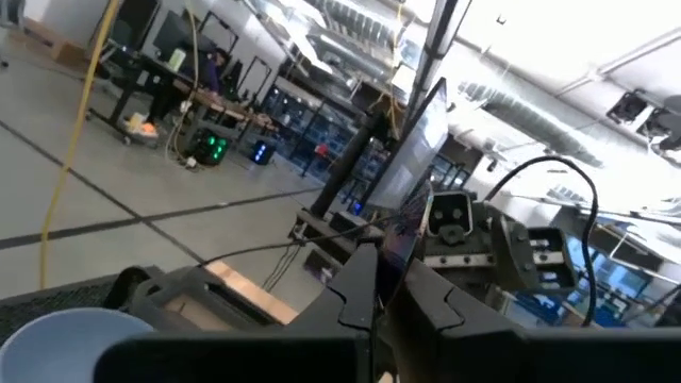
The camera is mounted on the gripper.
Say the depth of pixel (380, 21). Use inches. 157.4
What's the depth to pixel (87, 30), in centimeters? 481.7
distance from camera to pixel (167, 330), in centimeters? 42.7
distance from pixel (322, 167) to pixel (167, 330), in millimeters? 4933
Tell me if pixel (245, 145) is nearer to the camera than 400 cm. no
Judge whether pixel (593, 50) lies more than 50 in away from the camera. yes
